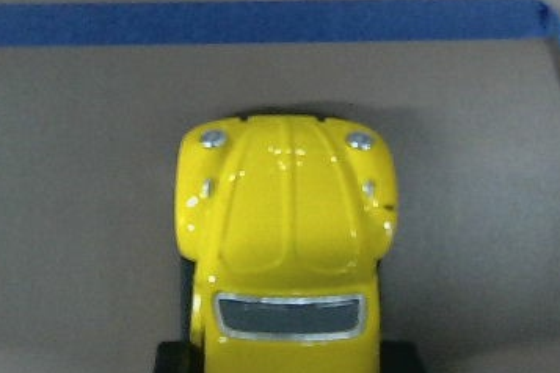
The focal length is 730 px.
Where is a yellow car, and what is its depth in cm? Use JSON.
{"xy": [283, 242], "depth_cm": 14.4}
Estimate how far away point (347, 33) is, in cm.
17.6
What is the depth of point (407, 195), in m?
0.178
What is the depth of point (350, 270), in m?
0.143
